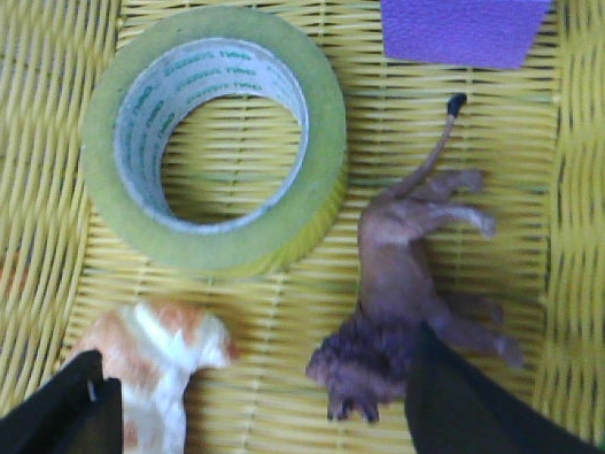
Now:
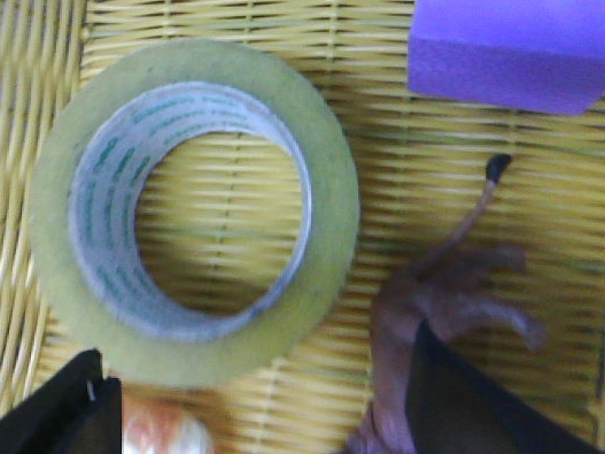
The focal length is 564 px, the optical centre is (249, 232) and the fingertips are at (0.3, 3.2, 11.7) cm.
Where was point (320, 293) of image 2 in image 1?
[317, 191]
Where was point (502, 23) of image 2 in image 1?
out of view
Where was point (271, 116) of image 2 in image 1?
[275, 60]
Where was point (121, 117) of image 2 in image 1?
[155, 68]
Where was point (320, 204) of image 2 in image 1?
[315, 122]
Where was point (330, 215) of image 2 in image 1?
[323, 131]
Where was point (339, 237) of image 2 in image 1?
[331, 147]
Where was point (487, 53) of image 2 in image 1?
[439, 3]
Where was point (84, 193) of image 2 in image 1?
[126, 128]
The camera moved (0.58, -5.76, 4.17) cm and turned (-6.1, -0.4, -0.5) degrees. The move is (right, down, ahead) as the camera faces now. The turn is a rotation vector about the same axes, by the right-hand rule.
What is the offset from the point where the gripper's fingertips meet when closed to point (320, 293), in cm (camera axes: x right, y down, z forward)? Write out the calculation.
Match in image 1: (317, 191)
Lens distortion: small
With the camera's turn undone = (317, 191) rotated by (6.1, 0.4, 0.5) degrees = (323, 130)
Shift in y = 130 − 293 = -163 px
Pixels from centre = 130 − 232 = -102 px
Depth = (focal length × move down − pixels from centre × move ahead) ÷ shift = (564 × (-5.76) − (-102) × 4.17) ÷ (-163) = (-3248.64 − (-425.34)) ÷ (-163) = -2823.3 ÷ (-163) = 17.3 cm
Right of the camera = (x − centre x) × depth ÷ focal length = (320 − 249) × 17.3 ÷ 564 = 2.2 cm
Down from the camera = (y − centre y) × depth ÷ focal length = (293 − 232) × 17.3 ÷ 564 = 1.9 cm
Offset = (right, down, depth) − fingertips = (2.2, 1.9, 17.3) − (0.3, 3.2, 11.7) = (1.9, -1.3, 5.6) cm
Between the fingers? no
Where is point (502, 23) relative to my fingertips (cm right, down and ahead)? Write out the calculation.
Match in image 1: out of view, so can't triangulate
Estimated depth ≈ 15.9 cm
Right of the camera = (x − centre x) × depth ÷ focal length = (502 − 249) × 15.9 ÷ 564 = 7.1 cm
Down from the camera = (y − centre y) × depth ÷ focal length = (23 − 232) × 15.9 ÷ 564 = -5.9 cm
Offset = (right, down, depth) − fingertips = (7.1, -5.9, 15.9) − (0.3, 3.2, 11.7) = (6.8, -9.1, 4.2) cm
Between the fingers? no
